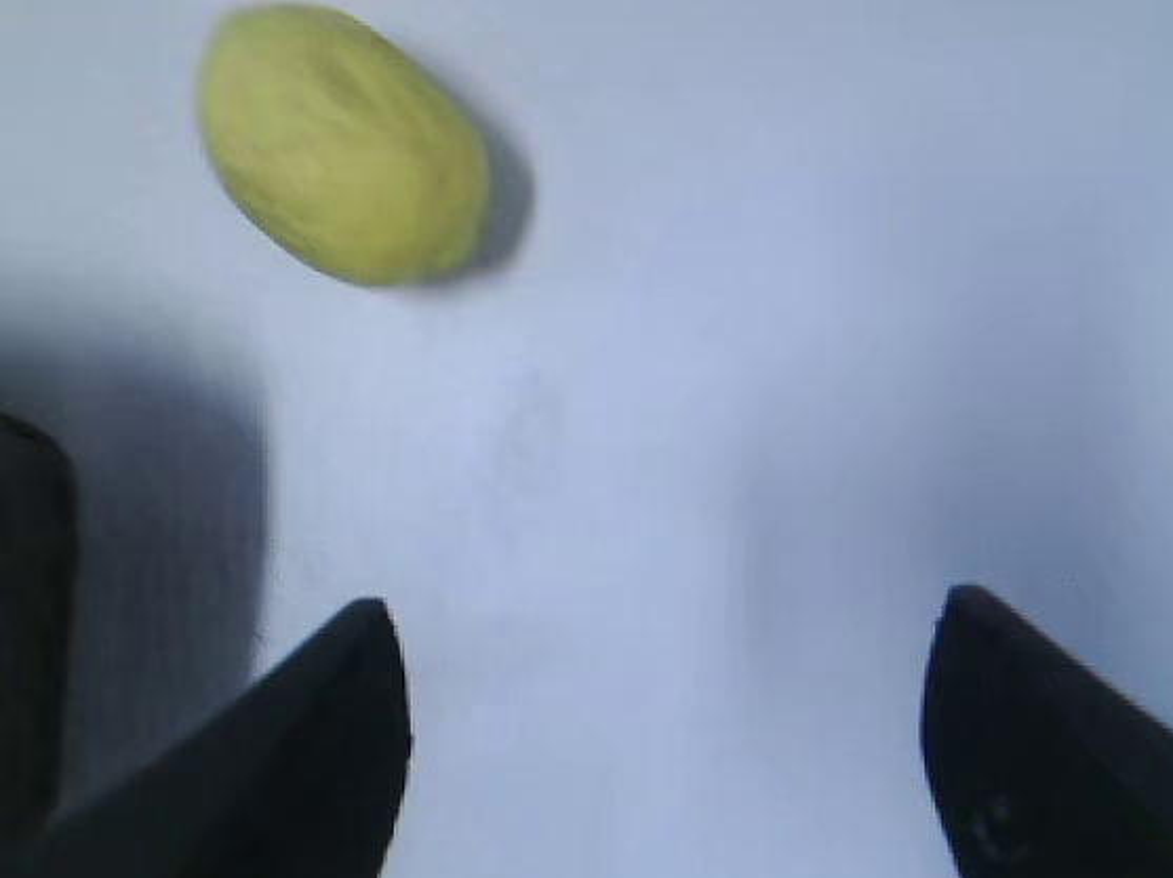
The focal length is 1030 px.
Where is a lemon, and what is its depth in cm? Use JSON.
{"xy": [348, 142], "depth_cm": 23.4}
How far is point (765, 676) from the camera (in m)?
0.308
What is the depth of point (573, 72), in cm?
28.8
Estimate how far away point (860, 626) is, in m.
0.306
